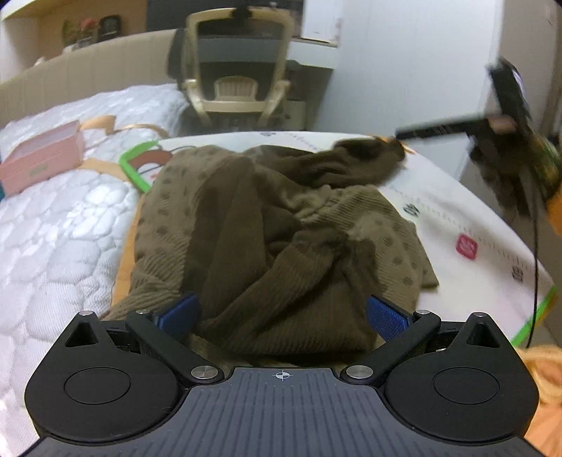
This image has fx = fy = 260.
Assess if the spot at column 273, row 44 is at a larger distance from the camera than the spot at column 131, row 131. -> yes
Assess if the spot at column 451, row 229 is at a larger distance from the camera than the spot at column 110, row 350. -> yes
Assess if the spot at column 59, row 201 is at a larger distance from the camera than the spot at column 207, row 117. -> no
